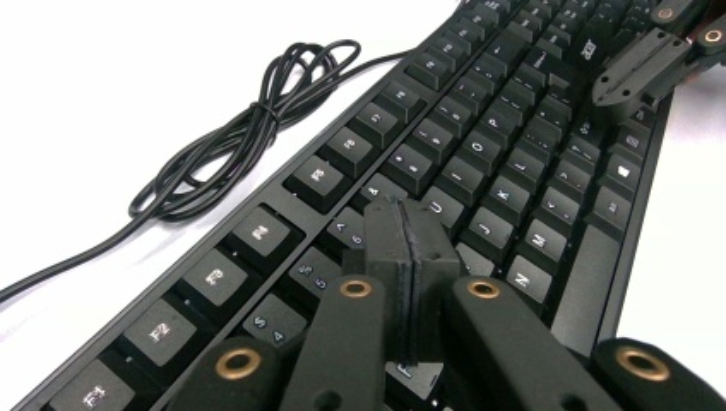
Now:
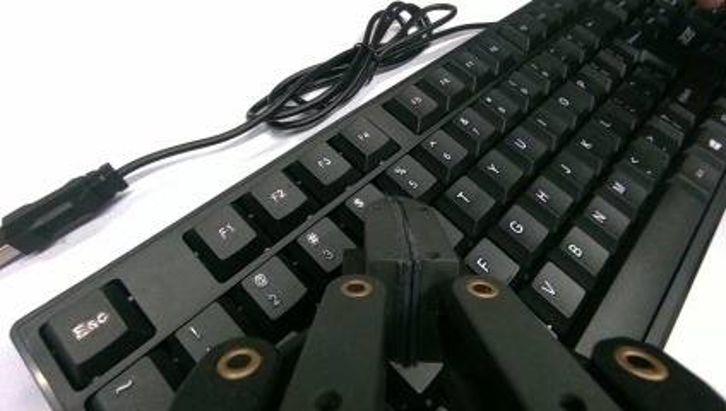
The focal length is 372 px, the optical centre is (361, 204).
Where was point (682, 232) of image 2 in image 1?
[601, 278]
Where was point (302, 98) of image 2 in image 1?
[195, 178]
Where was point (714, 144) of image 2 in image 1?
[623, 171]
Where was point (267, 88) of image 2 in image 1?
[155, 167]
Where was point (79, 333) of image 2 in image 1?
out of view
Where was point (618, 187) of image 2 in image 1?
[538, 240]
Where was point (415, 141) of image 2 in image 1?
[322, 223]
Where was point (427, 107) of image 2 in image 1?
[331, 180]
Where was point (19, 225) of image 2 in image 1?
out of view
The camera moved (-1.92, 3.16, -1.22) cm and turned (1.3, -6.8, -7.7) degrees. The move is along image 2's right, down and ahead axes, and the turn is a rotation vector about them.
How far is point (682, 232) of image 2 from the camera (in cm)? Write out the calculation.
In image 1: (601, 278)
Lens distortion: small
With the camera's turn undone = (601, 278) rotated by (-1.3, 6.8, 7.7) degrees = (656, 332)
Shift in y = 332 - 232 = 100 px
Pixels from centre = 332 - 204 = 128 px
Depth = (focal length * move down - pixels from centre * move ahead) / shift = (372 * 3.16 - 128 * (-1.22)) / 100 = (1175.52 - (-156.16)) / 100 = 1331.68 / 100 = 13.3 cm
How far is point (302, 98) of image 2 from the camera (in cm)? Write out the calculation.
In image 1: (195, 178)
Lens distortion: small
With the camera's turn undone = (195, 178) rotated by (-1.3, 6.8, 7.7) degrees = (250, 169)
Shift in y = 169 - 98 = 71 px
Pixels from centre = 169 - 204 = -35 px
Depth = (focal length * move down - pixels from centre * move ahead) / shift = (372 * 3.16 - (-35) * (-1.22)) / 71 = (1175.52 - 42.7) / 71 = 1132.82 / 71 = 16.0 cm
